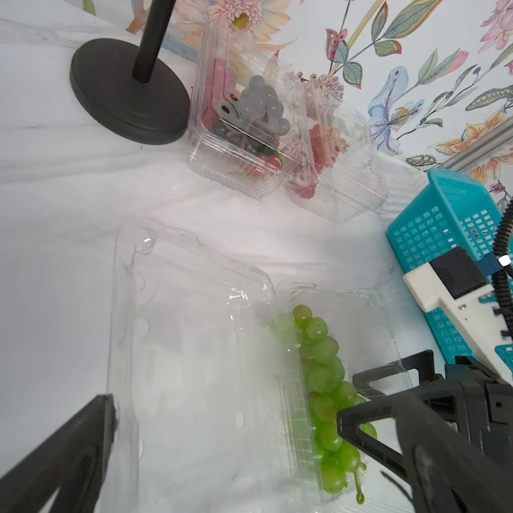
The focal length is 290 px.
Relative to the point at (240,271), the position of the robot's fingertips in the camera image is lower.
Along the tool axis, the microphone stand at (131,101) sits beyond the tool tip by 23 centimetres.
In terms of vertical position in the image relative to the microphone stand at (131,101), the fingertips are further down.
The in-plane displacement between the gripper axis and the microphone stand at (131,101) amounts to 12 centimetres to the left and 8 centimetres up.
